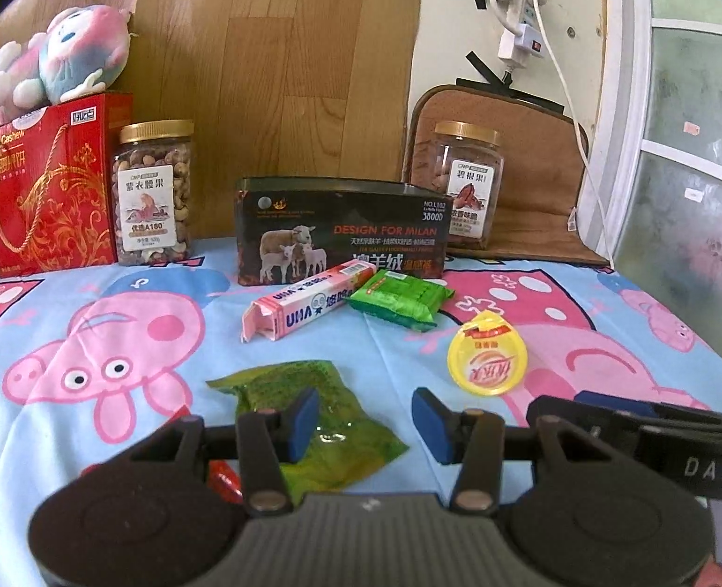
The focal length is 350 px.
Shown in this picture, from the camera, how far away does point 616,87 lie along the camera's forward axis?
1.479 ft

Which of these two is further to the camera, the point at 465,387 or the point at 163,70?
the point at 163,70

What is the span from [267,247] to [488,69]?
452mm

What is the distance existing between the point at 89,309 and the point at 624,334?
0.501 meters

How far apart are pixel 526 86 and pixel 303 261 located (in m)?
0.495

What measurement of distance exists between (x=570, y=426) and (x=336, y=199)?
0.823 ft

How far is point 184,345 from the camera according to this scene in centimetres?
20.9

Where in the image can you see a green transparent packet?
(343, 415)

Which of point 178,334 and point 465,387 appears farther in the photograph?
point 178,334

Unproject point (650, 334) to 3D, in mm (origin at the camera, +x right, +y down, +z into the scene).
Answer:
(320, 40, 285)

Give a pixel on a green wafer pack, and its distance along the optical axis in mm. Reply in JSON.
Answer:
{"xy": [398, 299], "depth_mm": 256}

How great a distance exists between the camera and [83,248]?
305mm

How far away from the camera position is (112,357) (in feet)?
0.610

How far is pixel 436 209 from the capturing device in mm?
317

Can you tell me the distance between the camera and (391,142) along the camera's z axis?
481 millimetres

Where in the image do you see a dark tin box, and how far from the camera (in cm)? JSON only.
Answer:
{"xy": [339, 231], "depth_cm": 30.0}

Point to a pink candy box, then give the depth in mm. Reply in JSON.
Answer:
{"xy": [305, 297], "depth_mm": 240}

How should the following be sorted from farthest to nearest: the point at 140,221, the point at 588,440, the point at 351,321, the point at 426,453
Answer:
1. the point at 140,221
2. the point at 351,321
3. the point at 426,453
4. the point at 588,440

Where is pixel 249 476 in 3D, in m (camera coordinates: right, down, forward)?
(-0.024, 0.038, 0.063)

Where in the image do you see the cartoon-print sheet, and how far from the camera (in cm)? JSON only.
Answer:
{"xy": [128, 329], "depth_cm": 21.5}

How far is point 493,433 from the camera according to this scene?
0.271 feet

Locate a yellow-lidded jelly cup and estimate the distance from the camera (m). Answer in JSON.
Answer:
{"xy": [486, 357], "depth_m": 0.192}

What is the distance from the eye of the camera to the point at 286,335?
23.2 cm
